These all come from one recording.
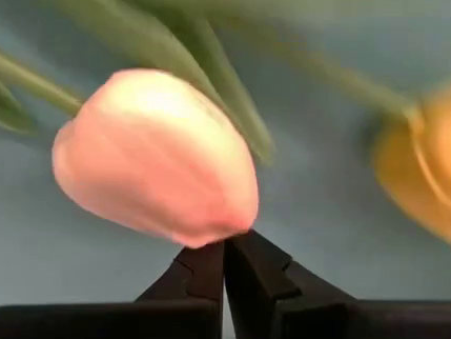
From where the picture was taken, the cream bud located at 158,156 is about 3.1 inches away.
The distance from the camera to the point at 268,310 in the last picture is 2.5 inches.
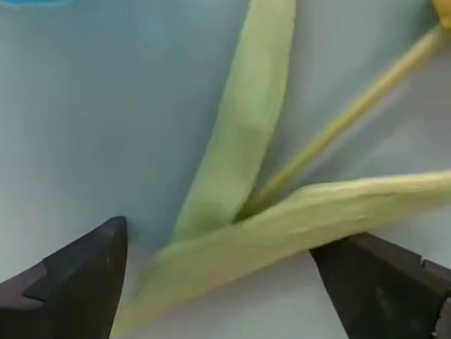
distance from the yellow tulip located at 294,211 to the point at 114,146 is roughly 2.0 inches
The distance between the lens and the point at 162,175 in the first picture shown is 3.2 inches.
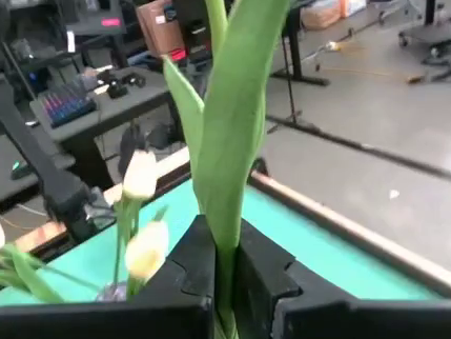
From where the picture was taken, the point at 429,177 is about 75.2 inches away.
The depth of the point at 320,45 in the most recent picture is 159.4 inches.
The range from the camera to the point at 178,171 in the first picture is 3.2 inches.
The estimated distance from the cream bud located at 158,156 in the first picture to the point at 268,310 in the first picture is 1.6 inches.
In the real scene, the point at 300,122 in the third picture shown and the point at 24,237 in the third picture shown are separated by 88.7 inches, point to point.
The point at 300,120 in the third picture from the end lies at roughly 3.7 inches from the camera.
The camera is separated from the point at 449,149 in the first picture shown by 3.0 inches.
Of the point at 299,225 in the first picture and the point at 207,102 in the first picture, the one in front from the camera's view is the point at 207,102 in the first picture.
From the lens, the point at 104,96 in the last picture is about 45.8 inches away.
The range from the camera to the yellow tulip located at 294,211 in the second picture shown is 3.6 inches.
